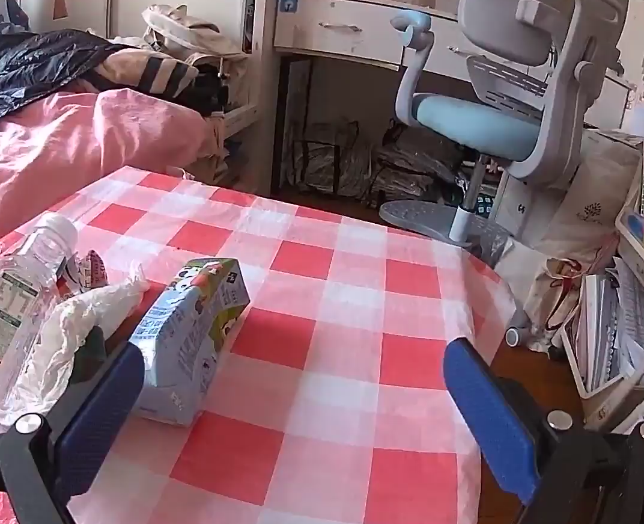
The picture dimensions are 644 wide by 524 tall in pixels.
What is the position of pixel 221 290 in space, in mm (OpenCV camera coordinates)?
(-70, 20, 250)

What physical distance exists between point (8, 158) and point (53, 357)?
413 millimetres

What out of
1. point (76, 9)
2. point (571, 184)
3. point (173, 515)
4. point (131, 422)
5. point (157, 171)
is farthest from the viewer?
point (76, 9)

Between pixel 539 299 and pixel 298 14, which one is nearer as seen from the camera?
pixel 539 299

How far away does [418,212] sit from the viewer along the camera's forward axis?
1054 millimetres

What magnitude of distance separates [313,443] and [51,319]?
0.172 meters

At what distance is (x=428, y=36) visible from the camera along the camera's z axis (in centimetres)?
58.3

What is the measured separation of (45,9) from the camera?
91.2 cm

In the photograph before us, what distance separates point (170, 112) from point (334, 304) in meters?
0.517

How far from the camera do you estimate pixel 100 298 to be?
211 mm

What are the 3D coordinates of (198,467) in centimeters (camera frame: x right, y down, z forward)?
(-6.7, 11.8, 17.9)

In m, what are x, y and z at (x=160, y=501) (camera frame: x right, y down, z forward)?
(-0.084, 0.132, 0.156)

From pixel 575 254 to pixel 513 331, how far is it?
0.830 ft

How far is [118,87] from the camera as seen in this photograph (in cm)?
63.0

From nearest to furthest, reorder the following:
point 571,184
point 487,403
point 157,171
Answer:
point 487,403
point 157,171
point 571,184

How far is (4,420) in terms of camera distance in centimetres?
11.8

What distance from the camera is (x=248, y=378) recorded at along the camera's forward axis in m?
0.241

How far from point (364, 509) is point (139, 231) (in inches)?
13.22

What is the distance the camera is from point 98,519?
13.4cm

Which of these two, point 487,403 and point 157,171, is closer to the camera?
point 487,403

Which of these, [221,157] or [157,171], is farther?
[221,157]

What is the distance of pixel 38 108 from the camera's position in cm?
48.9

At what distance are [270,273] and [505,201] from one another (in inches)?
39.22
